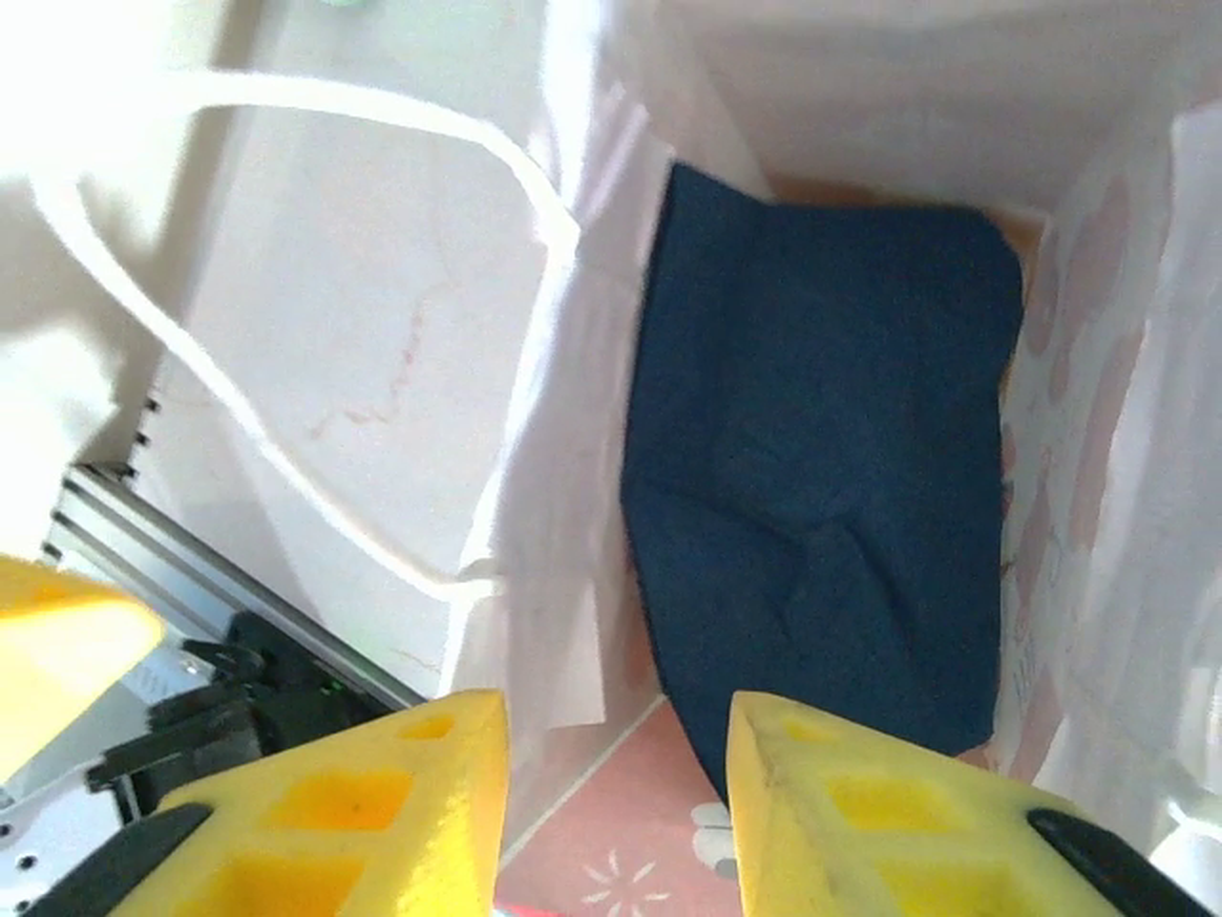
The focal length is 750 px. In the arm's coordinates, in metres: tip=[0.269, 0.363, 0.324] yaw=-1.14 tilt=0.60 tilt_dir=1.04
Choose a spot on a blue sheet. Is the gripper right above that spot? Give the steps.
Blue sheet: at (812, 457)
Where the gripper would land: (792, 573)
Gap right in the image ≈ 0.004 m
Gap up in the image ≈ 0.038 m
Image right, in the arm's axes = (cos(yaw), sin(yaw)) = (cos(-1.14), sin(-1.14)) = (0.418, -0.909)
Image up, in the arm's axes = (-sin(yaw), cos(yaw)) = (0.909, 0.418)
Move = gap right · image right + gap up · image up = 0.004 · (0.418, -0.909) + 0.038 · (0.909, 0.418) = (0.036, 0.012) m
Goal = tip + move = (0.269, 0.363) + (0.036, 0.012) = (0.305, 0.375) m
Distance to move = √(0.036² + 0.012²) = 0.038 m
Lined up (within 0.02 m)? 0.038 ≥ 0.02, so no
